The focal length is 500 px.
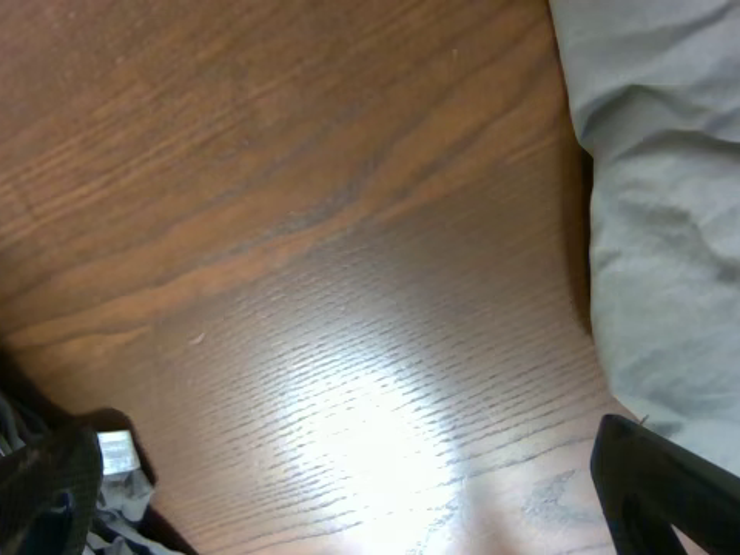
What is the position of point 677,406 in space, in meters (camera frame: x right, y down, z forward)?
(0.147, 0.062, 0.246)

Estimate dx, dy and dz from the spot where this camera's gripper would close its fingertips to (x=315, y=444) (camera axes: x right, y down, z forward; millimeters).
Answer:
(-27, 66, 203)

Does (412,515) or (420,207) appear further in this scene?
(412,515)

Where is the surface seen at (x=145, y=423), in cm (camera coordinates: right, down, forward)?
(-13.8, 9.0, 29.9)

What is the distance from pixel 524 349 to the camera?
0.911ft

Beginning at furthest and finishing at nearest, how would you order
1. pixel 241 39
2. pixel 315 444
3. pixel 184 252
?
pixel 315 444, pixel 184 252, pixel 241 39

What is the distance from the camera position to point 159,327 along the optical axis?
0.28 metres

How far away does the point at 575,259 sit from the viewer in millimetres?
265

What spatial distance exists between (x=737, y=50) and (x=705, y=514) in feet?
0.71

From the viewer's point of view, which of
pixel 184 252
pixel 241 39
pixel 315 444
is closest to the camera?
pixel 241 39

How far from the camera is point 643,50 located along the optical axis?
0.22 meters

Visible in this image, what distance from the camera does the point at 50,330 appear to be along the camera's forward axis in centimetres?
28.7

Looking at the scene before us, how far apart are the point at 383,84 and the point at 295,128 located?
0.161 feet

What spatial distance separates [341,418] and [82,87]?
229 millimetres

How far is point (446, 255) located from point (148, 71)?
180mm

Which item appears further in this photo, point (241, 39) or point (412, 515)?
point (412, 515)

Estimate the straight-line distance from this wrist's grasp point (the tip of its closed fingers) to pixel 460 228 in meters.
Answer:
0.19

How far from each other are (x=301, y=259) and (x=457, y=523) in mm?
187

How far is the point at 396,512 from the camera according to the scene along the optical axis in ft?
1.01

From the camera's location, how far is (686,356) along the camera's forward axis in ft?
0.79

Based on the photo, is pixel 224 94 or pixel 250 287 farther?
pixel 250 287

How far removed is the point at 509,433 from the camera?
0.29 m

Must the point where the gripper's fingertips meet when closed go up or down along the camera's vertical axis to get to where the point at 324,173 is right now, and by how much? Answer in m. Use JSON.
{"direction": "up", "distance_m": 0.088}

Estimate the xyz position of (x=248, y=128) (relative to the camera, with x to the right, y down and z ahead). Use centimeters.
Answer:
(-6.2, -7.6, 25.4)

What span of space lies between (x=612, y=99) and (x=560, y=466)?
200 mm

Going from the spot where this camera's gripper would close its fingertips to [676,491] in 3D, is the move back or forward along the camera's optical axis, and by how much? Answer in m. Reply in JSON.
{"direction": "back", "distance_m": 0.024}

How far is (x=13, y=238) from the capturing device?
272 millimetres
